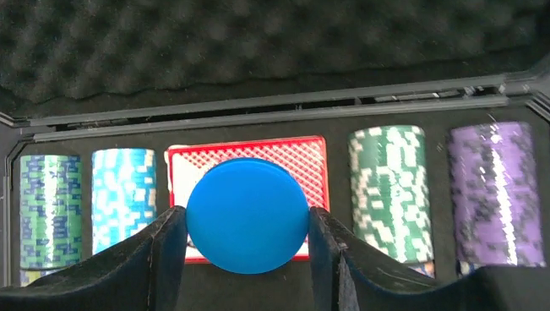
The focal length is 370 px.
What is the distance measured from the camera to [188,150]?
0.208m

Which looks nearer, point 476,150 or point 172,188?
point 476,150

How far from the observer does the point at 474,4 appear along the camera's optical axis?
0.612 ft

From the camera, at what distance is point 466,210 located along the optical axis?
18.2 cm

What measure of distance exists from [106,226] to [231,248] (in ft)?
0.335

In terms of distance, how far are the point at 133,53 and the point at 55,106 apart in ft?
0.217

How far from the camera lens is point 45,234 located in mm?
212

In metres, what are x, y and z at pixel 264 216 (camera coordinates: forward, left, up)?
(0.138, 0.004, -0.023)

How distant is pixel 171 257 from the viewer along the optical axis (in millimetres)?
111

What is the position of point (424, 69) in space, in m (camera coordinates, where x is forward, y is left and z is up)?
(0.201, -0.080, 0.046)

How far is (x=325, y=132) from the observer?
0.668 ft

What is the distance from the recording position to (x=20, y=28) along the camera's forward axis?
0.693 feet

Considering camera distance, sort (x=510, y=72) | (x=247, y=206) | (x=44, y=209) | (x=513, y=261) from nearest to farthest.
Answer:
(x=247, y=206) → (x=513, y=261) → (x=510, y=72) → (x=44, y=209)

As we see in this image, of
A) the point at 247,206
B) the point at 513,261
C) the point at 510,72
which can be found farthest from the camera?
the point at 510,72

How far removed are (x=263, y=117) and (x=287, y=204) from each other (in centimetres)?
8.3

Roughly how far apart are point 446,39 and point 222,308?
19.1 centimetres

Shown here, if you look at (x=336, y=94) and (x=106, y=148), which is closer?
(x=336, y=94)

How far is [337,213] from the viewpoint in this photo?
19.7 centimetres

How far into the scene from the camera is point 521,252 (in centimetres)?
16.9

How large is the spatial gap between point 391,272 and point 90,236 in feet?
0.664

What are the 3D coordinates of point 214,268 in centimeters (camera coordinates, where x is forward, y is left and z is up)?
(20.7, 3.5, -6.5)

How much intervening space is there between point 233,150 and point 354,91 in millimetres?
73
